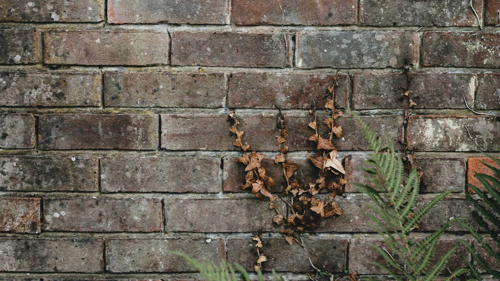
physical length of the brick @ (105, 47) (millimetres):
218
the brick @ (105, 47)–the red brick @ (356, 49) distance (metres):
0.44
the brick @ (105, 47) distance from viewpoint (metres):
0.86
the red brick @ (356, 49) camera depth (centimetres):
86
